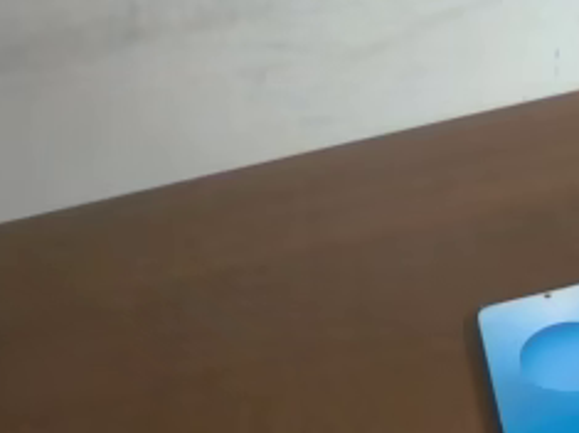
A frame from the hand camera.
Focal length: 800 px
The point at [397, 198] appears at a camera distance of 52.2 centimeters.
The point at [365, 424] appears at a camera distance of 34.6 centimeters.
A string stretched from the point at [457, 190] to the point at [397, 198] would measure 4.0 centimeters.
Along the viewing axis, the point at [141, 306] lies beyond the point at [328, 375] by 11.4 centimeters.
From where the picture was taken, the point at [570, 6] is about 56.5 centimeters away.
